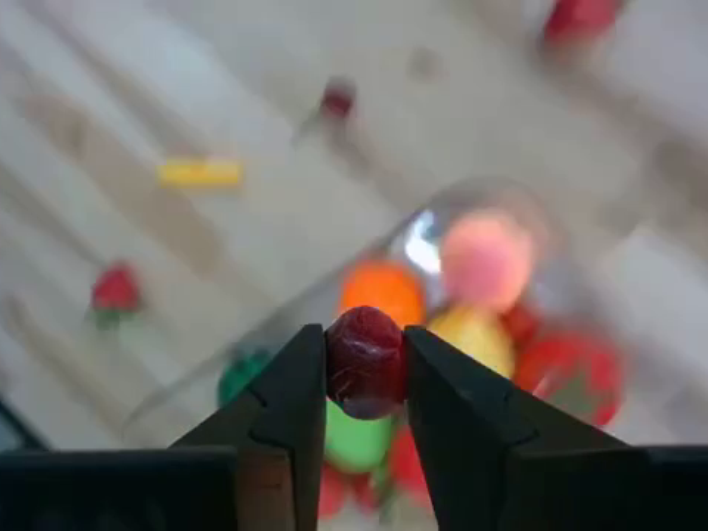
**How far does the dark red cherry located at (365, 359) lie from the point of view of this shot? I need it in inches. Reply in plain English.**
Measured from the camera, the dark red cherry located at (365, 359) is 3.9 in away.

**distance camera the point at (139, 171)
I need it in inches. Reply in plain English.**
In camera coordinates, the point at (139, 171) has a depth of 13.9 in.

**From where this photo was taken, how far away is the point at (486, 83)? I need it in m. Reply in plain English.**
Relative to the camera, the point at (486, 83) sits at a depth of 0.286 m.

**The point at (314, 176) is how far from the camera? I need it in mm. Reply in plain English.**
From where the picture was taken, the point at (314, 176) is about 320 mm away.

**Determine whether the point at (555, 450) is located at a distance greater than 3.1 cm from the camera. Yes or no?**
yes

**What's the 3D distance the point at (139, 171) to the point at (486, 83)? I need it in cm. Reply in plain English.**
The point at (486, 83) lies at a distance from the point at (139, 171) of about 25.2 cm.

